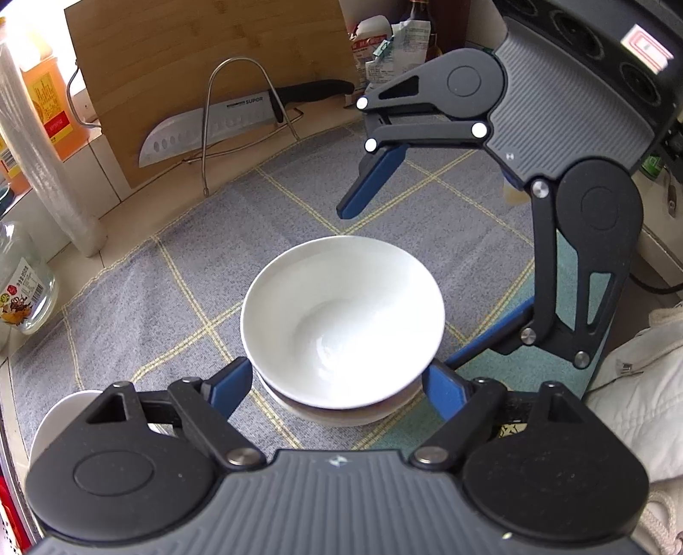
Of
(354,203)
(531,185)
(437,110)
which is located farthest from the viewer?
(354,203)

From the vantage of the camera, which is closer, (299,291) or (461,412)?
(461,412)

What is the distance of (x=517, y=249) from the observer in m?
0.304

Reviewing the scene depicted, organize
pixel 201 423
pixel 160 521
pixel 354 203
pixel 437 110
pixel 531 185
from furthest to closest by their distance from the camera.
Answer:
pixel 354 203 → pixel 437 110 → pixel 531 185 → pixel 201 423 → pixel 160 521

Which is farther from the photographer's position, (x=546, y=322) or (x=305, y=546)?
(x=546, y=322)

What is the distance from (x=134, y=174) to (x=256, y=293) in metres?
0.256

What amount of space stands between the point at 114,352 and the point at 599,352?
471mm

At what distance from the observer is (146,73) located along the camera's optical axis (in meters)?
0.247

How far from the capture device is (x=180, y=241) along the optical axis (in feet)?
1.043

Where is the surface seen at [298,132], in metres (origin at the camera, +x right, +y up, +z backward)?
(-0.063, 0.214, -0.435)

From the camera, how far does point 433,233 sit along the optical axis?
31.8 cm

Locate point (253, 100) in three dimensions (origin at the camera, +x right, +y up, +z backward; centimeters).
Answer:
(-10.5, 21.4, -33.3)

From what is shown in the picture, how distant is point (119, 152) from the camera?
26.9 cm

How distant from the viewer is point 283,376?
149 mm

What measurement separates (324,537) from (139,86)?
39.2 centimetres

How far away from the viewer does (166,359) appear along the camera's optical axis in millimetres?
240

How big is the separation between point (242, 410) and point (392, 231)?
0.218 meters

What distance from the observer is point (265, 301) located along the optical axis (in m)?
0.173

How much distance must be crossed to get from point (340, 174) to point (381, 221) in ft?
0.302

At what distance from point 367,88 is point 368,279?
0.411m

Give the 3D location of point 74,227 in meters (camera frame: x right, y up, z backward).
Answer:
(-0.319, 0.064, -0.280)

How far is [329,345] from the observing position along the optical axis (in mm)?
176

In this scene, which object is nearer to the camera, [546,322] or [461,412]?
[461,412]
